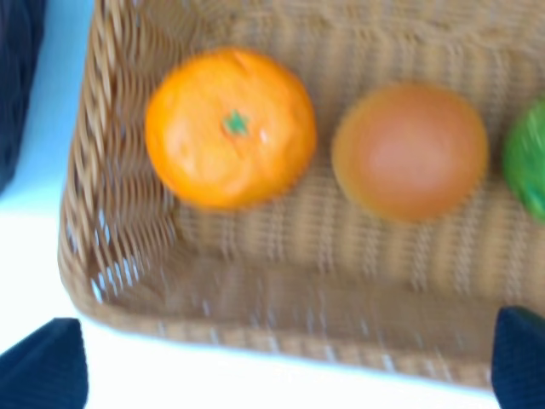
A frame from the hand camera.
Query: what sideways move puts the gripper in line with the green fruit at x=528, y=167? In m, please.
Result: right by 0.10 m
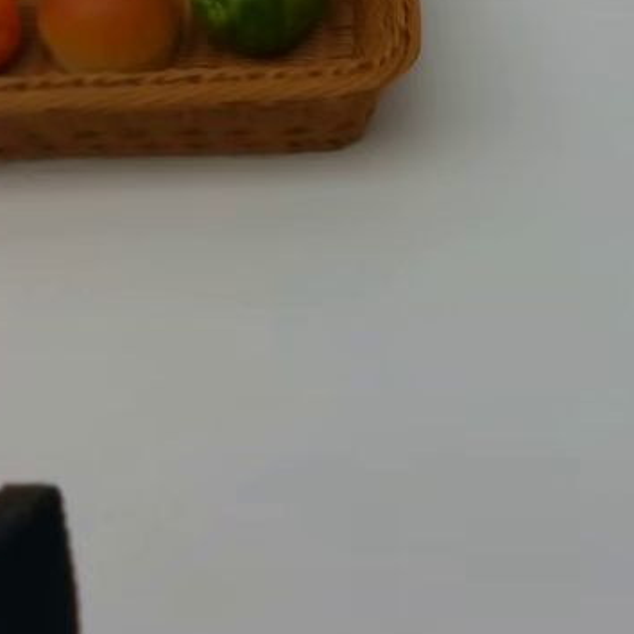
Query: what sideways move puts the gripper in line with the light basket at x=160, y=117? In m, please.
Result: left by 0.14 m
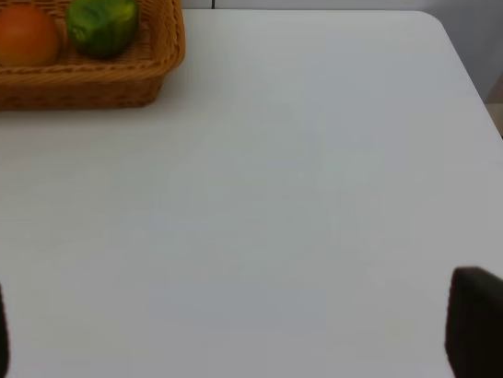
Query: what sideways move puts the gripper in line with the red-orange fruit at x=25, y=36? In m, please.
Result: left by 0.17 m
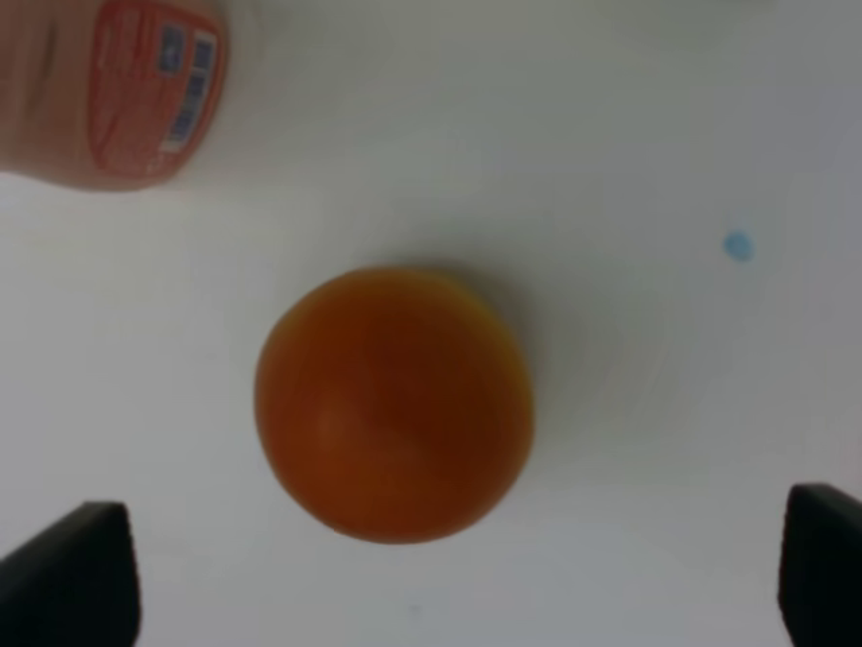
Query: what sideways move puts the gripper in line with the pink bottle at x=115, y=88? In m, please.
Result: left by 0.07 m
